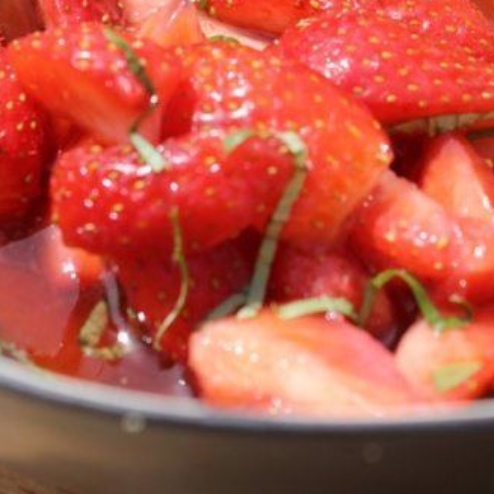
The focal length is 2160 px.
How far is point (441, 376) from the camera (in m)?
0.230
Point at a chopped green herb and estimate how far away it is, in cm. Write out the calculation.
Position in the image: (275, 216)
Opposite edges: (256, 314), (289, 130)
Span in the image = √((289 − 256)² + (314 − 130)²) = 187 px
True span ≈ 2.0 cm
Distance = focal length × true span ÷ span in the image = 2160 × 2.0 ÷ 187 = 23.1 cm
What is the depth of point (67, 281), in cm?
25.2
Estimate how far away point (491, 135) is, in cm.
26.2
